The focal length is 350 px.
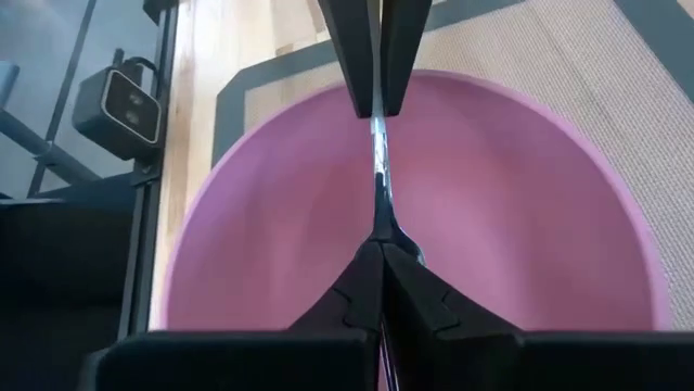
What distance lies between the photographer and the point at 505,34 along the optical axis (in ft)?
0.69

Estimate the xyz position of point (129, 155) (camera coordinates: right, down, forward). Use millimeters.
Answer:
(-151, -29, 246)

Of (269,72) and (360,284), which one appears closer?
(360,284)

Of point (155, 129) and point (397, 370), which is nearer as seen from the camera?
point (397, 370)

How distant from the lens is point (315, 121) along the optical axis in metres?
0.15

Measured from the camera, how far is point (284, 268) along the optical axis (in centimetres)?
17.0

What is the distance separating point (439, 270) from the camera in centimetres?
15.3

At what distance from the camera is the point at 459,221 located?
0.519 ft

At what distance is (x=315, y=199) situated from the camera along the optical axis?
0.572 feet

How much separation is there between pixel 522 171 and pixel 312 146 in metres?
0.09

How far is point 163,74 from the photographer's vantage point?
0.30 metres

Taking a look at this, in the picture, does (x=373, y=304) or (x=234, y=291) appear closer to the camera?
(x=373, y=304)

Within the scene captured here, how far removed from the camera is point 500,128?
0.443 feet

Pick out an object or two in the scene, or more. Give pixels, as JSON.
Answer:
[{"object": "stem", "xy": [377, 163]}]

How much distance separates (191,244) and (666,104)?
0.714ft

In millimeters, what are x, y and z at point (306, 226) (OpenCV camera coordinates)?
(-20, 14, 175)

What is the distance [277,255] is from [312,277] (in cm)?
2.0

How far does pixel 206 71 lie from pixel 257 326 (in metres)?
0.22
